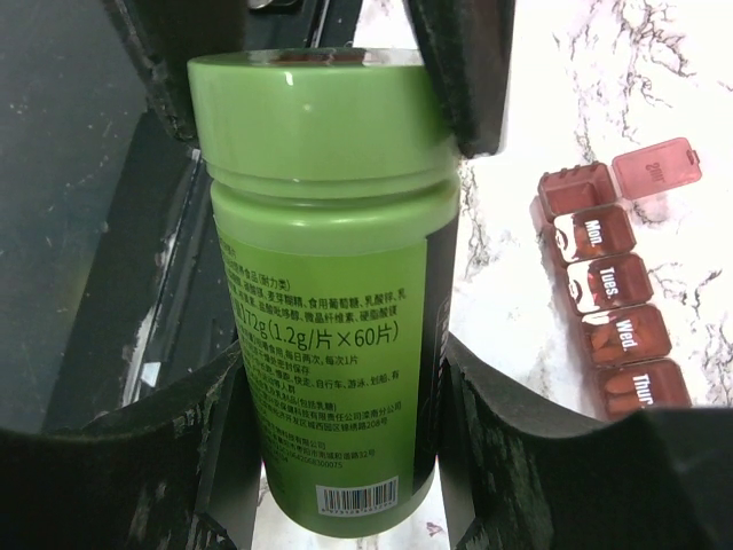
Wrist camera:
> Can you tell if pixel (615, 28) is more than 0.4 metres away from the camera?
No
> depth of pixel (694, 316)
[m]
0.249 metres
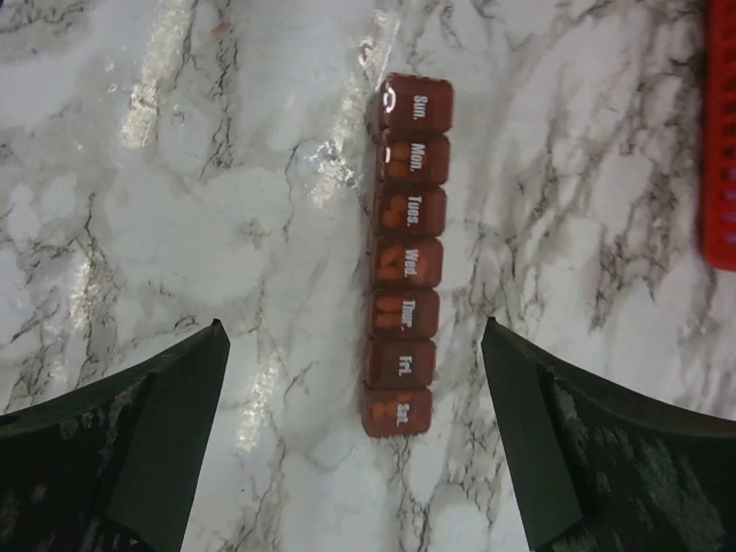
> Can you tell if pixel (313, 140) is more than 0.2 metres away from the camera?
Yes
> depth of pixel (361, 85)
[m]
0.255 metres
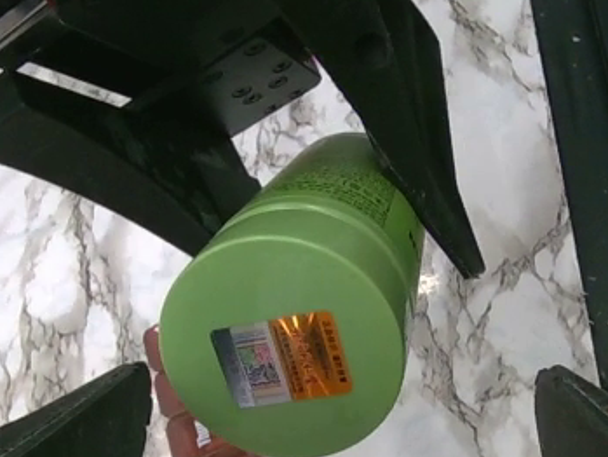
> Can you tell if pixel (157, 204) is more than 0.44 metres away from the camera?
No
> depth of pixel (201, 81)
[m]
0.198 metres
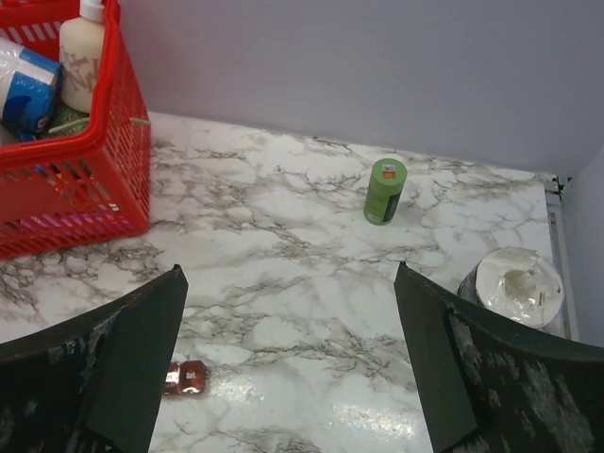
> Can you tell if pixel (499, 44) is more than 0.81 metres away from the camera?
No
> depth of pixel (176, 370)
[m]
0.468 metres
